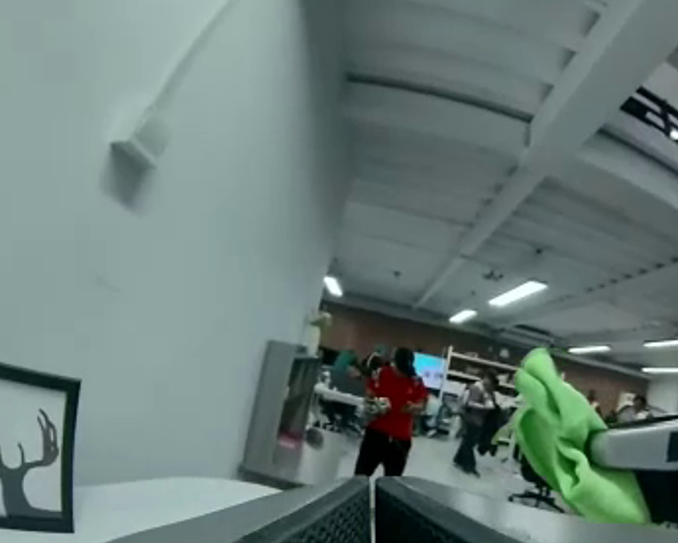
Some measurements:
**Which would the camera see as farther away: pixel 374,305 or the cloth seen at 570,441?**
pixel 374,305

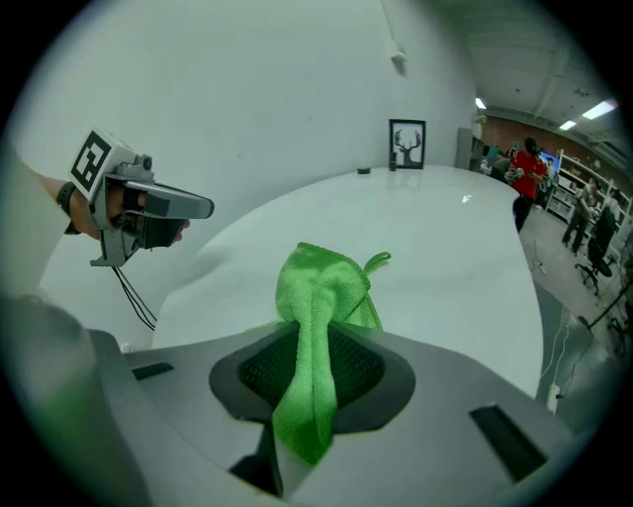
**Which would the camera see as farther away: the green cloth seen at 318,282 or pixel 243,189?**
pixel 243,189

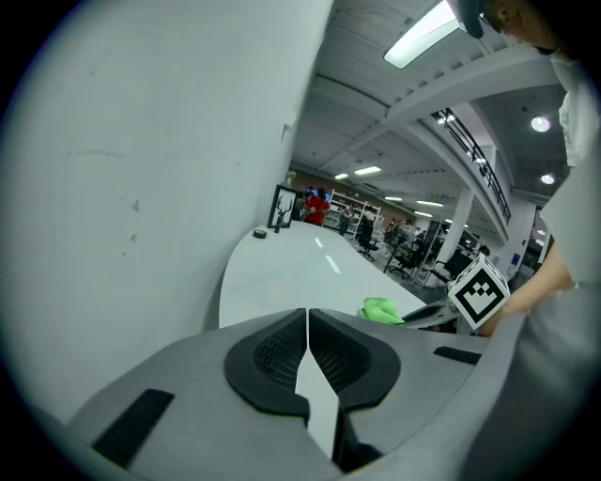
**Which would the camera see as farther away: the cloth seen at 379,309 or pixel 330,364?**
the cloth seen at 379,309

